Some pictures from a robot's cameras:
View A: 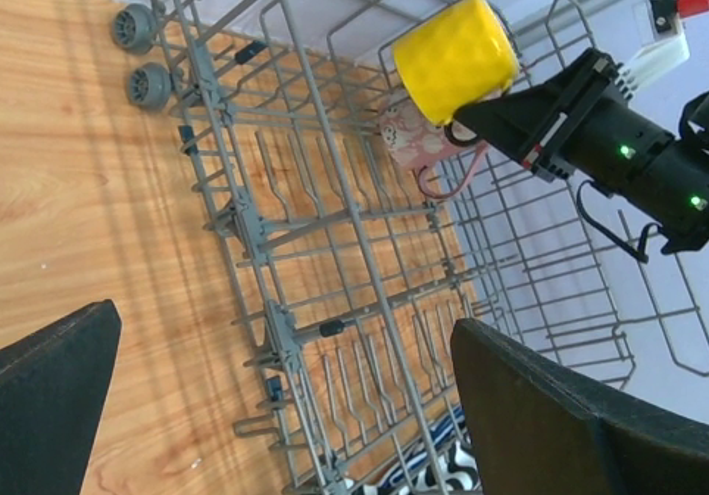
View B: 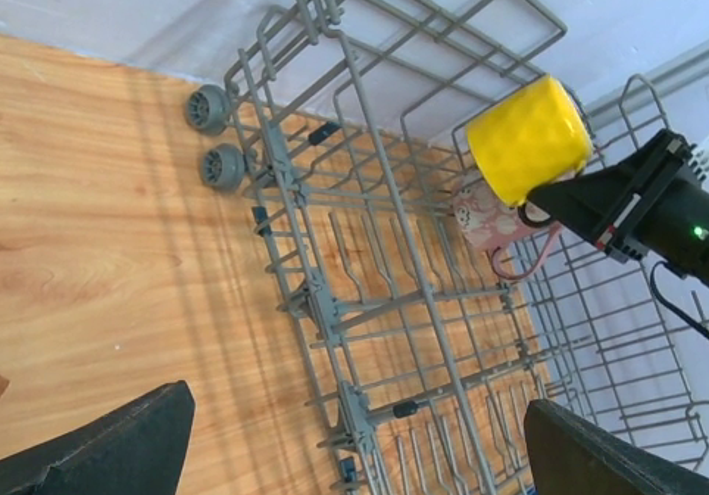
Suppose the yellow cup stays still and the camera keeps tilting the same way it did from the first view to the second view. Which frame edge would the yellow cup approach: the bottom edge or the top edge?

the bottom edge

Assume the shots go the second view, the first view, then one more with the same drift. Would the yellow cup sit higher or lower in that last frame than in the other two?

higher

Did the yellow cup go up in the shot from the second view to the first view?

yes

